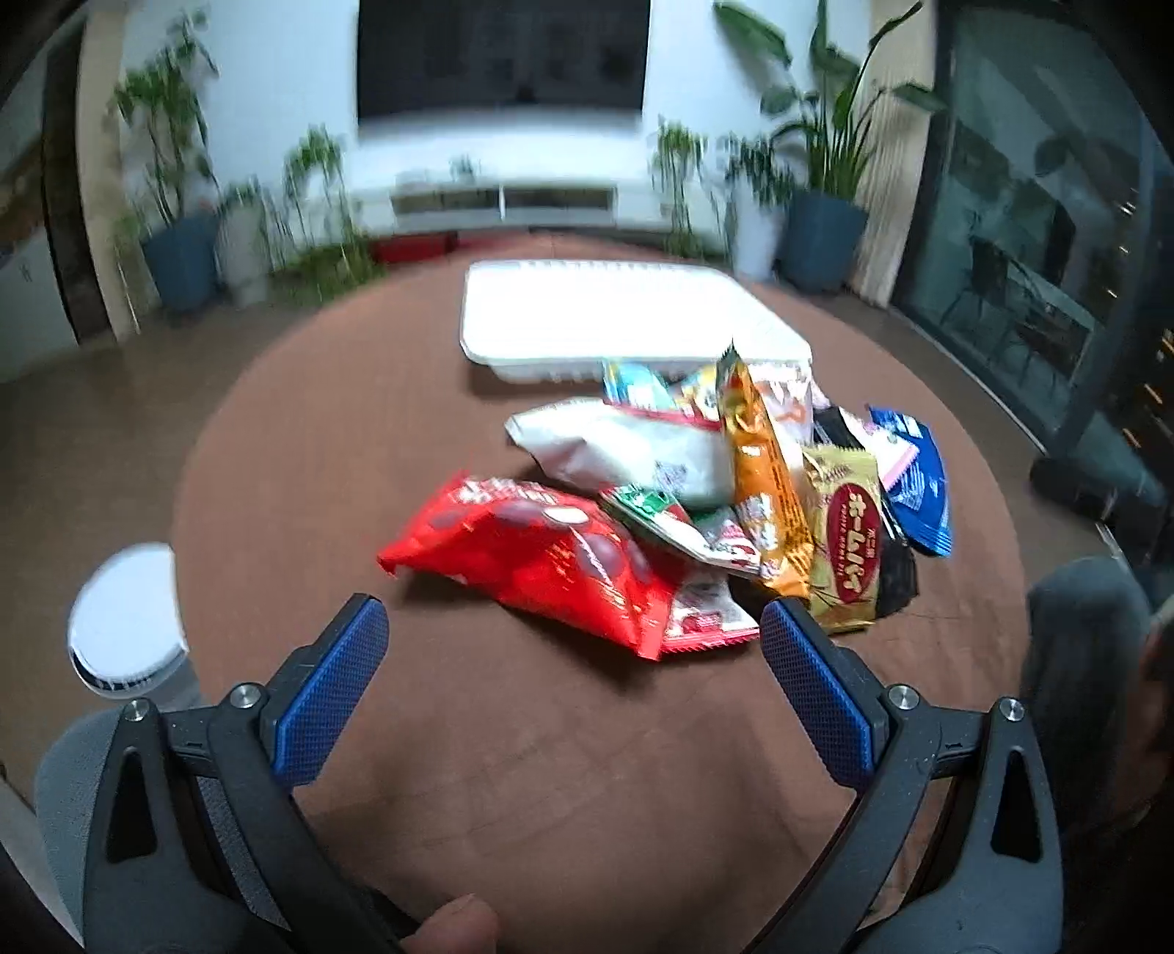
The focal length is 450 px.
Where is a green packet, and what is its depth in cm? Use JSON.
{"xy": [715, 541], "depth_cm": 19.1}
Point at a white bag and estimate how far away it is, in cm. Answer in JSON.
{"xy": [593, 445], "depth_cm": 25.5}
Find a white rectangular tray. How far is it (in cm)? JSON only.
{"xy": [540, 319], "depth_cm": 46.1}
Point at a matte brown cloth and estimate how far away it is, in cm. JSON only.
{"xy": [617, 800], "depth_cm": 14.7}
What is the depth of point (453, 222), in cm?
204.7
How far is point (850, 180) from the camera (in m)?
1.79
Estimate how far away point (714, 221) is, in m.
2.18
